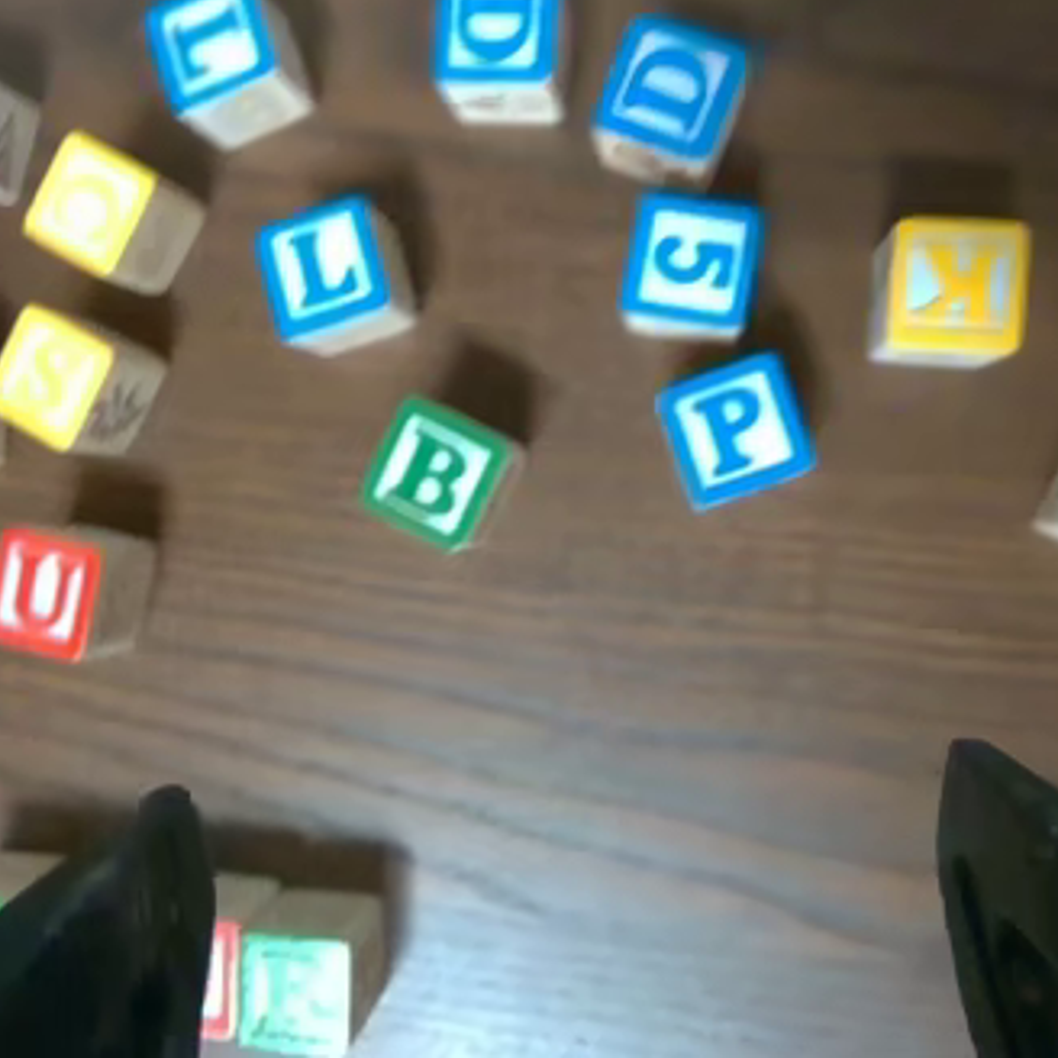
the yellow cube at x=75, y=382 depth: 0.279 m.
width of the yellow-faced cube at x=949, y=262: 0.034 m.
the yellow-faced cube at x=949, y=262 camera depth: 0.244 m.
